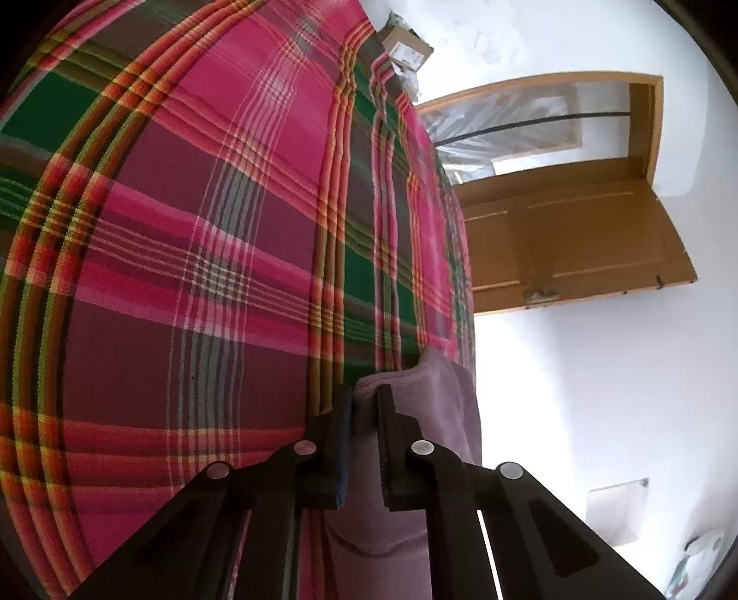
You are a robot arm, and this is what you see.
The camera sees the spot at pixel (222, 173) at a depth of 0.10 m.
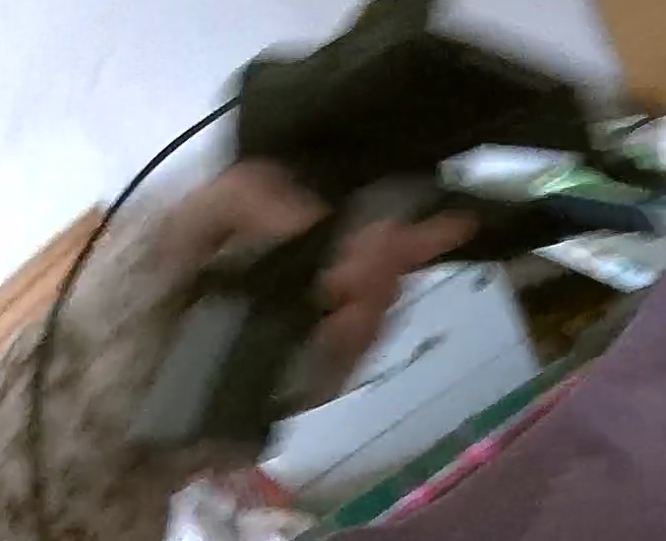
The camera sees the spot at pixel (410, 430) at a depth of 0.81 m.
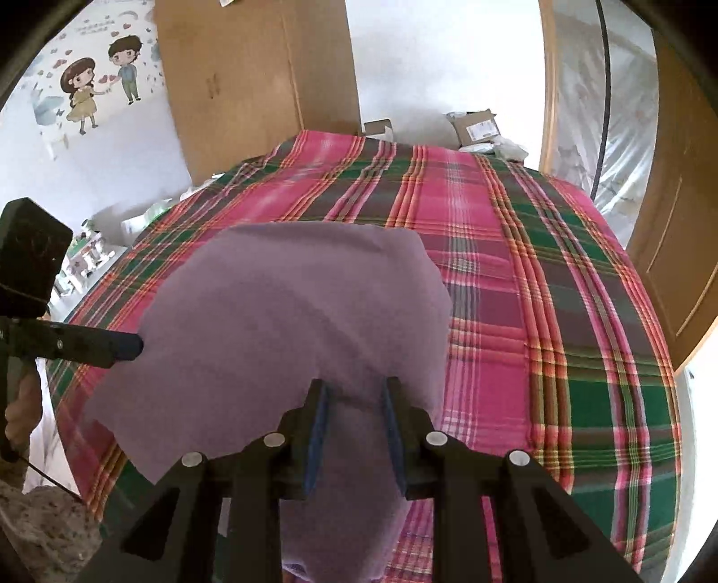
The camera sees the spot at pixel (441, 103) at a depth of 1.00 m.
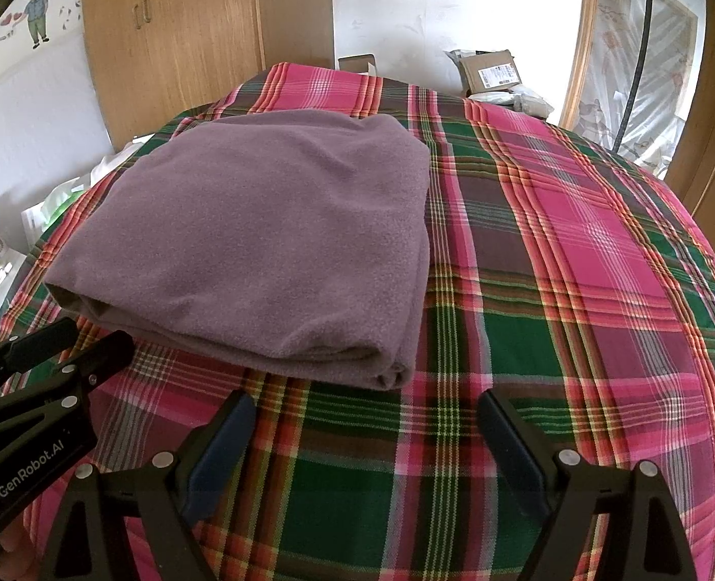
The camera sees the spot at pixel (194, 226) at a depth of 0.13 m.
